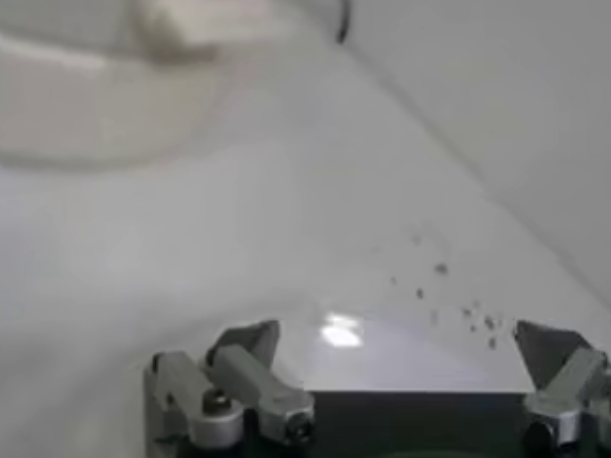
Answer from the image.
**Question:** Give me the range from the camera to the surface at 598,245. Reply in plain English.
**Answer:** The surface at 598,245 has a depth from the camera of 0.512 m.

**Question:** Please give distance of the surface at 593,423 from the surface at 127,449. Reply in plain English.
**Answer:** Straight-line distance, the surface at 593,423 to the surface at 127,449: 0.206 m.

**Question:** Now determine: the surface at 604,323 or the surface at 593,423, which is farther from the camera? Reply in plain English.
**Answer:** Seen from the camera, of the surface at 604,323 and the surface at 593,423 the further one is the surface at 604,323.

